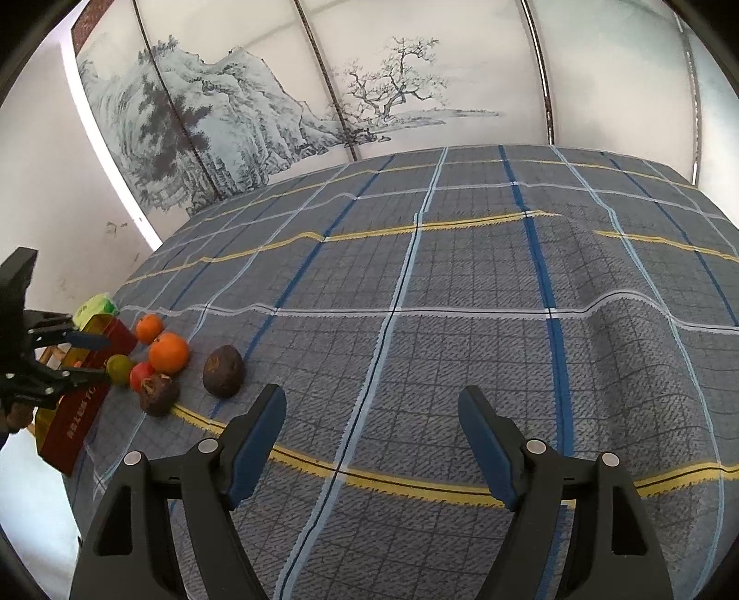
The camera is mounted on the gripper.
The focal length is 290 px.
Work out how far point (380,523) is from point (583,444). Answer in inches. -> 3.9 inches.
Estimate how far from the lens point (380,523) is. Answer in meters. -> 0.100 meters.
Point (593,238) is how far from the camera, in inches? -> 7.0 inches.
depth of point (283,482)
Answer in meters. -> 0.124 meters.
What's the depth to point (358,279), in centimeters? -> 23.0 centimeters.
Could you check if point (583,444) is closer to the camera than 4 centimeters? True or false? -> False.
